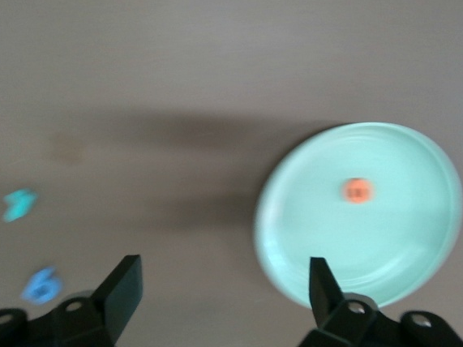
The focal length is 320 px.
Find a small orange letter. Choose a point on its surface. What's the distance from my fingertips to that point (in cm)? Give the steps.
Where the fingertips would meet: pixel (228, 267), depth ≈ 16.4 cm
Small orange letter: pixel (356, 191), depth ≈ 30.2 cm
Forward = object depth − fingertip depth = 30.2 − 16.4 = 13.8 cm
Right of the fingertips ≈ 11.4 cm
Down from the fingertips ≈ -2.3 cm
Straight-line distance = √(forward² + right² + down²) = √(13.8² + 11.4² + (-2.3)²) = 18.0 cm
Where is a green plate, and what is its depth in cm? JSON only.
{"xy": [393, 225], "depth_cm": 31.9}
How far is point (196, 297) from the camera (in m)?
0.331
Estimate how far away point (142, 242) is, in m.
0.312
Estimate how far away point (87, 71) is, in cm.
27.2
